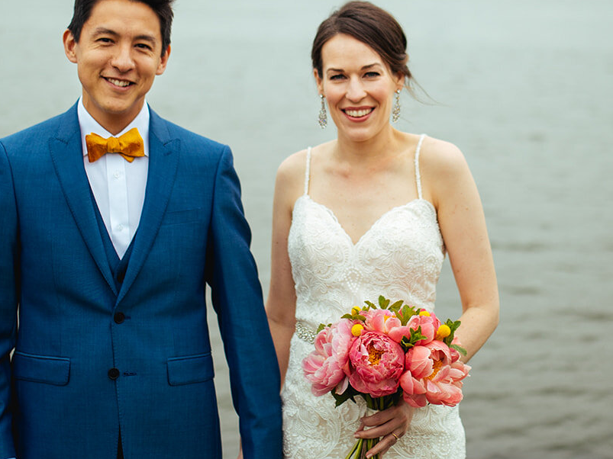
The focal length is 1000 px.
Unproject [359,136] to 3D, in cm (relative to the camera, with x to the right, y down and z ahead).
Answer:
(19, -33, 352)

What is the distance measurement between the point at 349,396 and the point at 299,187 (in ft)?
2.99

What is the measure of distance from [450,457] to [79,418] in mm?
1358

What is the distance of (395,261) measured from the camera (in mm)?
3598

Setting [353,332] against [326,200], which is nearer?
[353,332]

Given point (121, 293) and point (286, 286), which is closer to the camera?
point (121, 293)

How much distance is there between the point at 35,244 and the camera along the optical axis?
2.98m

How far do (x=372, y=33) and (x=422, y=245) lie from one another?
763mm

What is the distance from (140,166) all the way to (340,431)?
4.00 feet

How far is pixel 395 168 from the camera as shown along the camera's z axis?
12.1 ft

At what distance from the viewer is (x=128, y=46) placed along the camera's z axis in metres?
2.96

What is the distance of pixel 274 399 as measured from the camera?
10.7ft

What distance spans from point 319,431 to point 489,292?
776mm

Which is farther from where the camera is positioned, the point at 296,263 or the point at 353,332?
the point at 296,263

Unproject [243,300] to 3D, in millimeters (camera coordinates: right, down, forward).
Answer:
(-199, 223, 3178)

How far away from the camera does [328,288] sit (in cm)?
367

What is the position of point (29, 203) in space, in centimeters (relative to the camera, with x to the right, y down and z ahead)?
(-84, -8, 298)

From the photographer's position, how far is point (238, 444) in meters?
8.39

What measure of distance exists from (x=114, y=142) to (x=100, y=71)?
224mm

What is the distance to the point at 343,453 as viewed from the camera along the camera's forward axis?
3607 mm

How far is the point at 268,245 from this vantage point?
524 inches
